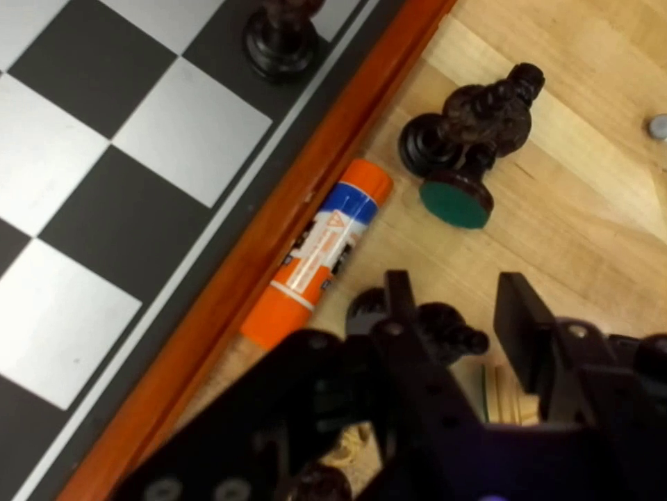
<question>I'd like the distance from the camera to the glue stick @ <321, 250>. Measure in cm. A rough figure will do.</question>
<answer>That's 19 cm.</answer>
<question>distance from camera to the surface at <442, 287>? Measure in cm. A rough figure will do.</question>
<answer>22 cm or so.</answer>
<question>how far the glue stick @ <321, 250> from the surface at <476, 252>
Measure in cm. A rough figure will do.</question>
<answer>Looks like 8 cm.</answer>
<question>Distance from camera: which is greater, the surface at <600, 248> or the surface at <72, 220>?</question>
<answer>It's the surface at <600, 248>.</answer>
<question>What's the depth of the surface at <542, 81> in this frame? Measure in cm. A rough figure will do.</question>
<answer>The depth is 22 cm.</answer>
